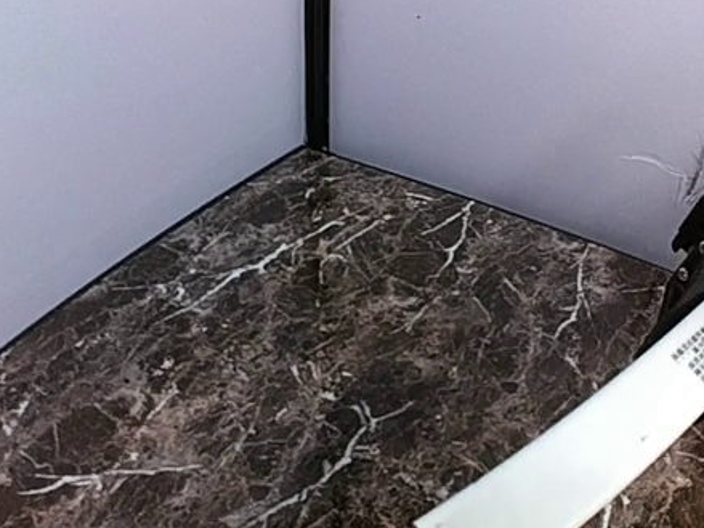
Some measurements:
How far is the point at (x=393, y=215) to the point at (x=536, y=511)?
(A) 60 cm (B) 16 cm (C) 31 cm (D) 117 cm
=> (A)
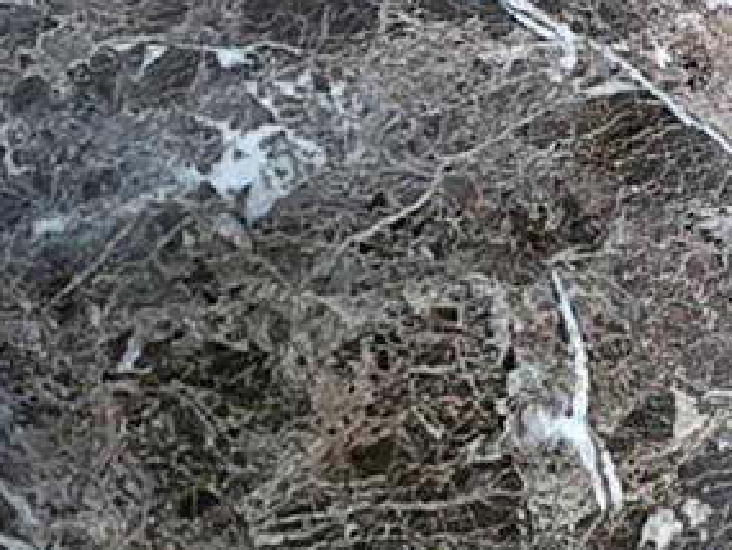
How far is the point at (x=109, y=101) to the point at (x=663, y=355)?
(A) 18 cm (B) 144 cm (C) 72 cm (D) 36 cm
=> (A)
